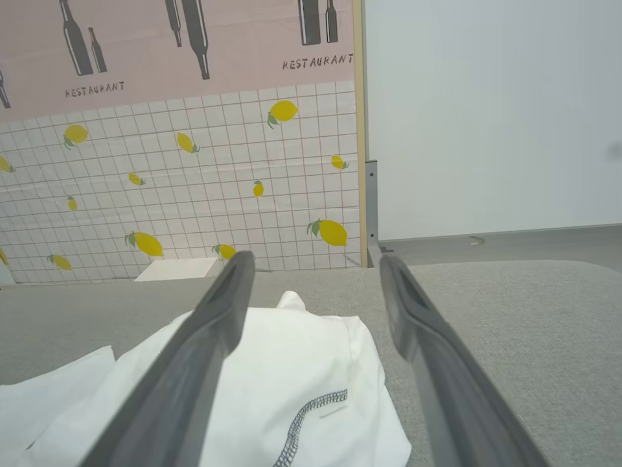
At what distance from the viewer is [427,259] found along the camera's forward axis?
1205 mm

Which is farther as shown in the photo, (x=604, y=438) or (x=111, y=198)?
(x=111, y=198)

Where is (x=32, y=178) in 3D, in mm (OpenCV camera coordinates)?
(-856, -171, 940)

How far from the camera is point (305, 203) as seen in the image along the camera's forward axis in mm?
940

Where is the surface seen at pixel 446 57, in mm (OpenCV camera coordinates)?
(396, -515, 926)

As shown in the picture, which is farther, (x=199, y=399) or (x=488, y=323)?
(x=488, y=323)

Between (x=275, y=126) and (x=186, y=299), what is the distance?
0.573 meters

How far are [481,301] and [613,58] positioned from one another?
106.0cm

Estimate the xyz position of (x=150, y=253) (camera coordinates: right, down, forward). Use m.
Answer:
(-0.528, 0.068, 1.039)

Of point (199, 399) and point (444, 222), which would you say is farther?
point (444, 222)

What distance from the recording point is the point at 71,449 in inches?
7.47

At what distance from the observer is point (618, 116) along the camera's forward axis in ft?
3.184

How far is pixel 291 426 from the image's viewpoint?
7.73 inches

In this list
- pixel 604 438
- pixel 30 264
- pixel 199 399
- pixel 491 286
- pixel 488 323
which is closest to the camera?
pixel 199 399

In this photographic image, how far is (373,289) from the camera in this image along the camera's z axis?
413mm

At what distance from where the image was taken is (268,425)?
0.614 feet

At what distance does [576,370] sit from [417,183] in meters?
0.875

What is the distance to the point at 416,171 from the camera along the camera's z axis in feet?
3.520

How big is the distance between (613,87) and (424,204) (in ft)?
2.138

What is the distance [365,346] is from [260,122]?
0.708 metres

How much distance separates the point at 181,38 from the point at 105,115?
30.2 centimetres

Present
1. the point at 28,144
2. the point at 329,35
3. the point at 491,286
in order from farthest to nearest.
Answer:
the point at 28,144
the point at 329,35
the point at 491,286

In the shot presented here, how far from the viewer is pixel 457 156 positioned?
1.047 meters
